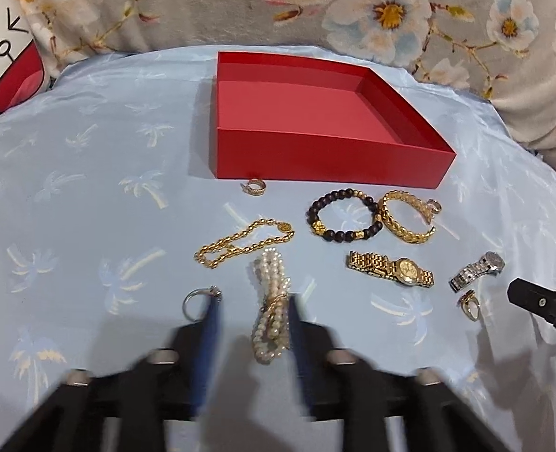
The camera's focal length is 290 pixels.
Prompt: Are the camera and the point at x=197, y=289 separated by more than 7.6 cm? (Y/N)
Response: Y

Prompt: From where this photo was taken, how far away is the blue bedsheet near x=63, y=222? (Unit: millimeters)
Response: 175 mm.

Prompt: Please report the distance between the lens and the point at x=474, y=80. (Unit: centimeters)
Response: That's 50.7 cm.

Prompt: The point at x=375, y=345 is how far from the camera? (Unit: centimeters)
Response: That's 15.5 cm.

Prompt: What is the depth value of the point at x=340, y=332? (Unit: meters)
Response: It's about 0.159 m away.

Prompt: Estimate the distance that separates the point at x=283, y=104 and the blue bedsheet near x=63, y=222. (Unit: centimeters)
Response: Close to 29.6 cm.

